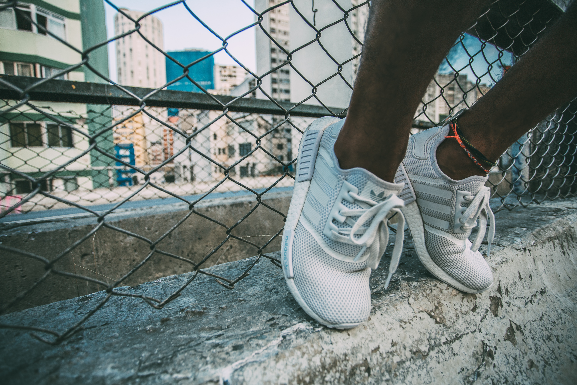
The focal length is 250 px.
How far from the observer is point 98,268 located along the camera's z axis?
1675 millimetres

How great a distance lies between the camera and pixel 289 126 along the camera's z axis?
10.5 metres

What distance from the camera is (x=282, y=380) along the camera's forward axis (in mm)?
496

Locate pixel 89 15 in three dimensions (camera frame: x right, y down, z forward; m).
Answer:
(-8.51, -7.54, 10.49)

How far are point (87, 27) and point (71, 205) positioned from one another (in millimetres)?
14625

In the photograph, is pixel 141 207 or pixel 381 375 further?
pixel 141 207

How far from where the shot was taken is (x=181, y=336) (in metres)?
0.57

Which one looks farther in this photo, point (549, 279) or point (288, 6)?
point (288, 6)

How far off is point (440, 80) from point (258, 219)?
716 cm

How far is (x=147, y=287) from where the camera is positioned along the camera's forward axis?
0.78 metres

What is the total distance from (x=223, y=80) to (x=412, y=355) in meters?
37.6

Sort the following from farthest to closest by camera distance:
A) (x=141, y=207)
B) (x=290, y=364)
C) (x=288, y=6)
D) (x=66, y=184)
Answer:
(x=288, y=6)
(x=66, y=184)
(x=141, y=207)
(x=290, y=364)

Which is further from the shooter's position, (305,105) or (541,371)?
(305,105)

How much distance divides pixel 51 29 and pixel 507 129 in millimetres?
14005

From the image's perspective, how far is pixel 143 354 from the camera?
0.51 m

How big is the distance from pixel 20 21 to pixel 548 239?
1528 cm

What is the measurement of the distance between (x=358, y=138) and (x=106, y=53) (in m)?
16.6

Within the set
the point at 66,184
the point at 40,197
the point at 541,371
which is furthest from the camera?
the point at 66,184

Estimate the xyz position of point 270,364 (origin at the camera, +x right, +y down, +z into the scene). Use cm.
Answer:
(-4, 35, 50)

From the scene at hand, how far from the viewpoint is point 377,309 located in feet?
2.19

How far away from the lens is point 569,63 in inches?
28.2

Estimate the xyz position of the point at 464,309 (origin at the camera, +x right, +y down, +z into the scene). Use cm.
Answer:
(54, 36, 76)

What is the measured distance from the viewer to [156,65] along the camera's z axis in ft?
143
